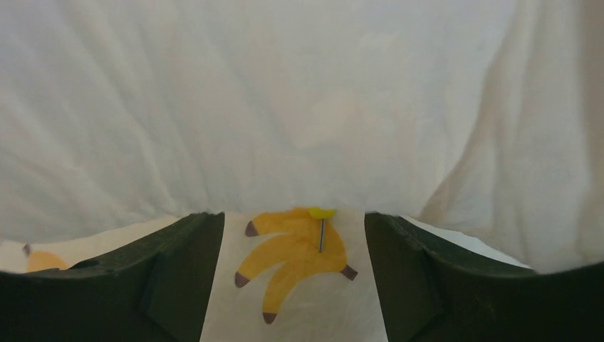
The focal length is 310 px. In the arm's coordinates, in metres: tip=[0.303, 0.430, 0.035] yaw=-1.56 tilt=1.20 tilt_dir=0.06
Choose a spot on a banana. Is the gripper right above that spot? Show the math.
Banana: at (290, 249)
Going straight down, the gripper lands at: (298, 216)
Error right in the picture ≈ -0.005 m
Error up in the picture ≈ -0.018 m
Picture right, in the arm's axes = (cos(yaw), sin(yaw)) = (cos(-1.56), sin(-1.56)) = (0.011, -1.000)
Picture up, in the arm's axes = (-sin(yaw), cos(yaw)) = (1.000, 0.011)
Move = error right × picture right + error up × picture up = -0.005 × (0.011, -1.000) + (-0.018) × (1.000, 0.011) = (-0.018, 0.005) m
New position = tip + move = (0.303, 0.430) + (-0.018, 0.005) = (0.285, 0.435) m
Distance to move = √((-0.018)² + 0.005²) = 0.019 m
Lined up (within 0.02 m)? 0.019 < 0.02, so yes
